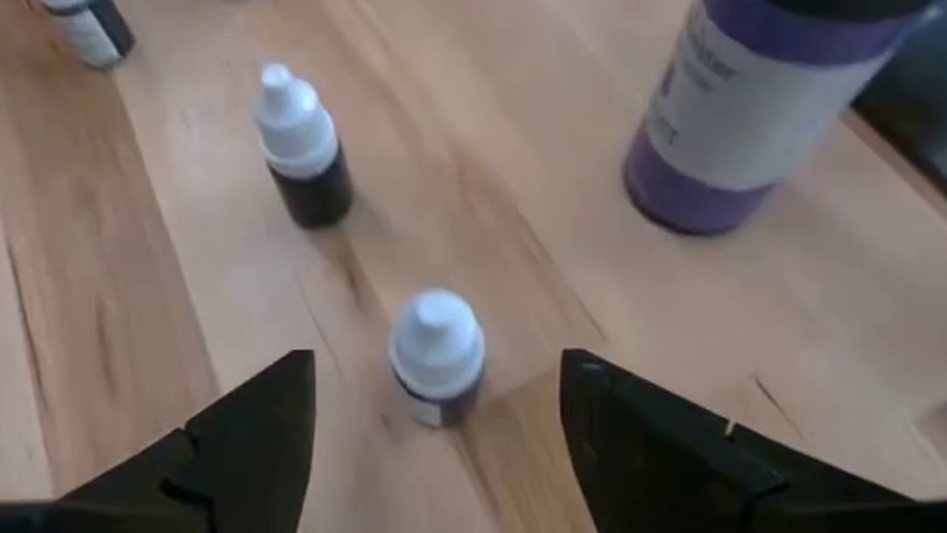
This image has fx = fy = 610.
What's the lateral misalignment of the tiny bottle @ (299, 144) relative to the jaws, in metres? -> left: 0.030 metres
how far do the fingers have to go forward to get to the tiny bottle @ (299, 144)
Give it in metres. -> around 0.037 metres
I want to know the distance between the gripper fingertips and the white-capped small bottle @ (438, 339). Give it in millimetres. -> around 12 millimetres
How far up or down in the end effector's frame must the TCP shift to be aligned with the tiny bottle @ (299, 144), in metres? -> up: 0.035 metres
